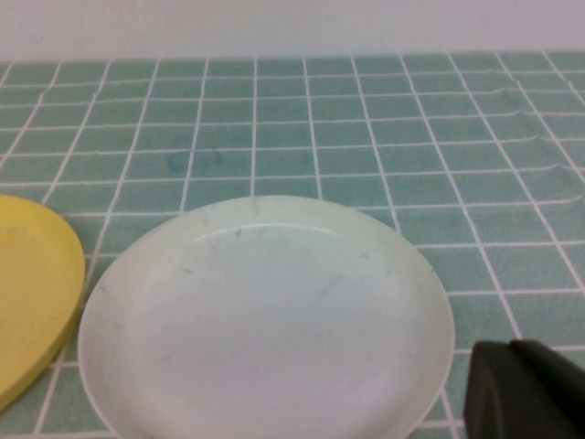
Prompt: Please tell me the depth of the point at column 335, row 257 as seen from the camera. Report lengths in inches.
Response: 13.9 in

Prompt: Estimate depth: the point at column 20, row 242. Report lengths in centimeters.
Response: 36.3 cm

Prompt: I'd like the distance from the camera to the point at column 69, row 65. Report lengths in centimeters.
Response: 57.5 cm

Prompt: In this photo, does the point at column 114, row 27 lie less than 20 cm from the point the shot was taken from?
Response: No

